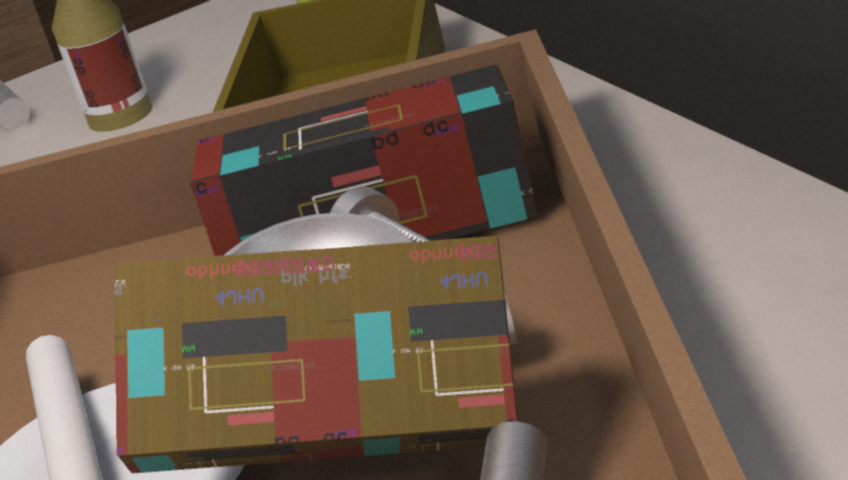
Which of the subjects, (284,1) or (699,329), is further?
(284,1)

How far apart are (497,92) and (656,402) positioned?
0.268 m

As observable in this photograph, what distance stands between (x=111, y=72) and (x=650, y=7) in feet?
1.368

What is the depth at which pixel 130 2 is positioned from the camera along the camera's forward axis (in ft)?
12.799

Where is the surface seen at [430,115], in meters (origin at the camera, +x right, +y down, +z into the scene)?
(0.004, -0.073, 0.898)

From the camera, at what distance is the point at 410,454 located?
0.756 metres

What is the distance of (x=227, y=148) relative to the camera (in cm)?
93.0

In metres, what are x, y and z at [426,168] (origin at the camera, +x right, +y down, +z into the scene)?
(0.001, -0.042, 0.901)

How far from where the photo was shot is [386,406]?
67.3cm

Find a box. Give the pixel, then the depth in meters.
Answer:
(310, 354), 0.681 meters

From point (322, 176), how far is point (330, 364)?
23.8 centimetres

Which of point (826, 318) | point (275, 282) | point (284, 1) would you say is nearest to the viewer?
point (275, 282)

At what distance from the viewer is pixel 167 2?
383.4cm

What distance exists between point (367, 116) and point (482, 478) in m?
0.326

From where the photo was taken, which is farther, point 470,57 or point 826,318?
point 470,57

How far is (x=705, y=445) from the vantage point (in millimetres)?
598

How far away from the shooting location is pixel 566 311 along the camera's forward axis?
2.735 ft

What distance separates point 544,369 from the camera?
792 millimetres
